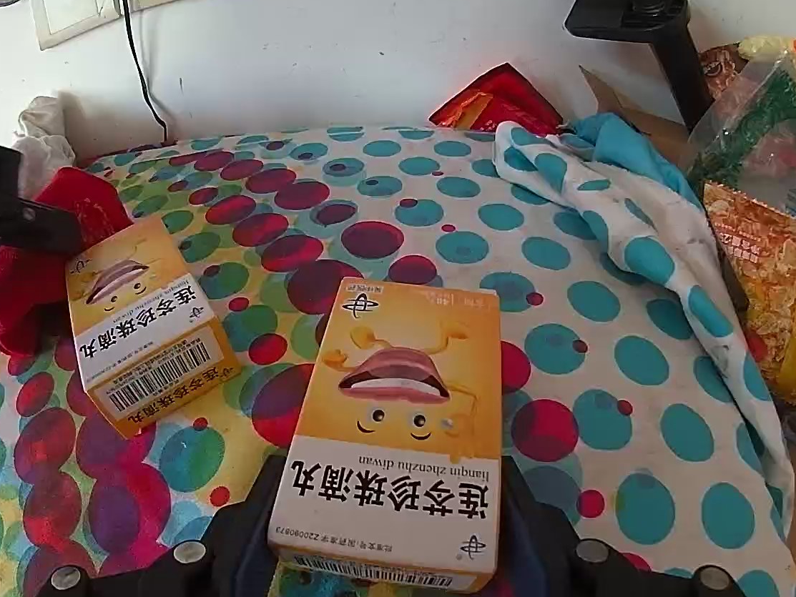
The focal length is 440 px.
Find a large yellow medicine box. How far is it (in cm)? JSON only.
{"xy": [397, 433], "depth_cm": 10.5}
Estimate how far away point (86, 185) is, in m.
0.15
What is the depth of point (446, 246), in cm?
18.6
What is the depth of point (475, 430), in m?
0.10
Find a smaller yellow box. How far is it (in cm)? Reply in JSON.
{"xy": [144, 327], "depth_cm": 11.9}
